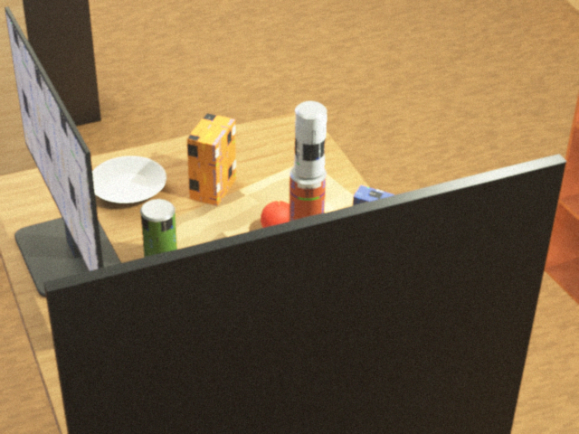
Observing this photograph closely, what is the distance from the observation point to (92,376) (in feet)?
5.38

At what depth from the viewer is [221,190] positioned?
2422 mm

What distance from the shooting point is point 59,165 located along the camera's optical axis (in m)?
2.11

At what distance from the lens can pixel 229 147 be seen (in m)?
2.41

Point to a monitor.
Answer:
(60, 174)

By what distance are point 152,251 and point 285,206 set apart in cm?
28.1

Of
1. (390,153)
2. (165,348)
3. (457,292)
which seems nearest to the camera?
(165,348)

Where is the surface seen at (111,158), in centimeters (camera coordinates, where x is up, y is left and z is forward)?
(12.8, 38.9, 254.9)

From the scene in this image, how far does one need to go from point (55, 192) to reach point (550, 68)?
2485 mm

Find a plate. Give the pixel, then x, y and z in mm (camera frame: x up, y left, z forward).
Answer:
(128, 179), at (80, 343, 2485)

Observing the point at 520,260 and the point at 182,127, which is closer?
the point at 520,260

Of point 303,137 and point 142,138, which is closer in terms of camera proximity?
point 303,137

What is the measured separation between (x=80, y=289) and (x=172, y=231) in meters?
0.70

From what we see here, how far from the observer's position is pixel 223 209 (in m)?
2.42

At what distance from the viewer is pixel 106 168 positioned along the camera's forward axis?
2492mm

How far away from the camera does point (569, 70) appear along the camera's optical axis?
4.21 m

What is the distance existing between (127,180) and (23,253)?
305 mm

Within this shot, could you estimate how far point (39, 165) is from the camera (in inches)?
91.20

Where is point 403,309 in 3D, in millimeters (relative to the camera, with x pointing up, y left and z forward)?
(-145, -177, 1816)
